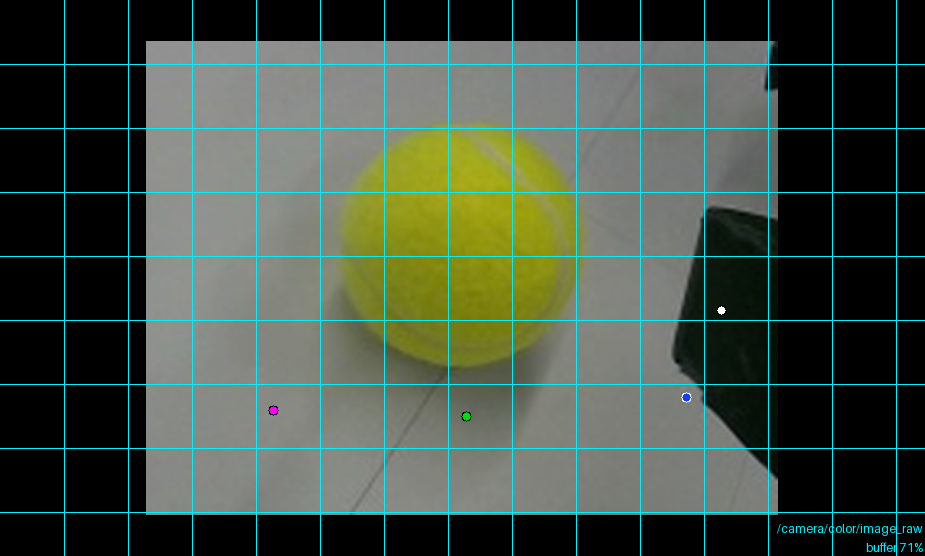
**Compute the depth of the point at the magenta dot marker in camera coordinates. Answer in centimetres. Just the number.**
18.7

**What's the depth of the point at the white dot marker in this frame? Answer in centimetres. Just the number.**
9.8

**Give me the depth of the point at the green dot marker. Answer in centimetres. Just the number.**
20.6

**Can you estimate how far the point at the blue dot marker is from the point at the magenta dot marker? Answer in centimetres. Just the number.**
13.3

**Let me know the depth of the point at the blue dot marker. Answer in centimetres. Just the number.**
23.8

